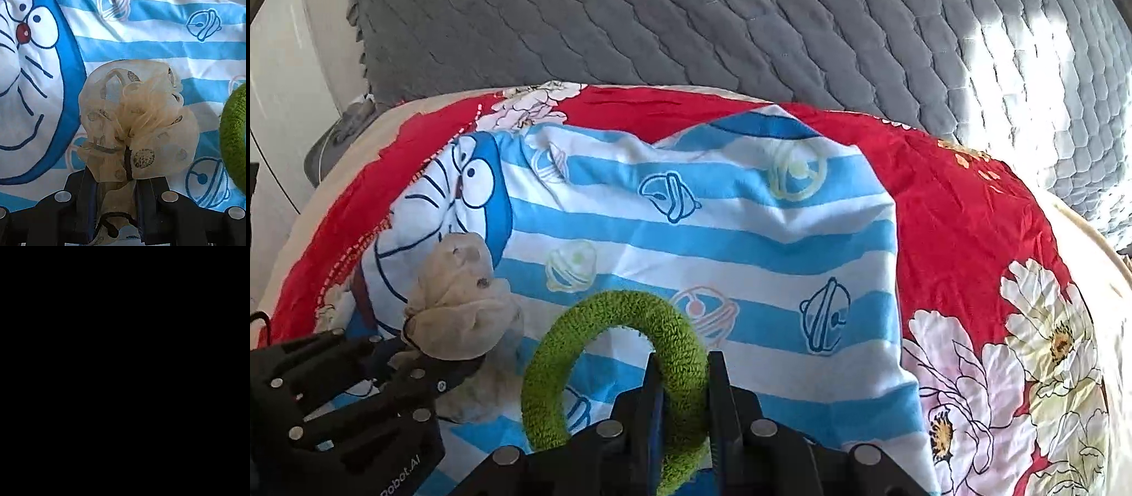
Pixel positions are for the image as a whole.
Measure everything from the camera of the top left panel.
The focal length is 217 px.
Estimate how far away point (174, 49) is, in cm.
18.6
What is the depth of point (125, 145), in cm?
9.1
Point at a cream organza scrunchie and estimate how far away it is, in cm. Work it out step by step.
Position in the image: (136, 125)
Edges: (79, 157), (198, 139)
Size in the image = sqrt((198 - 79)^2 + (157 - 139)^2) = 120 px
Actual size ≈ 5.3 cm
Depth = focal length * actual size / size in the image = 217 * 5.3 / 120 = 9.6 cm
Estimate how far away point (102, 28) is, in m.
0.180
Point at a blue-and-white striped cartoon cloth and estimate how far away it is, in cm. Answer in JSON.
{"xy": [157, 41], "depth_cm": 18.8}
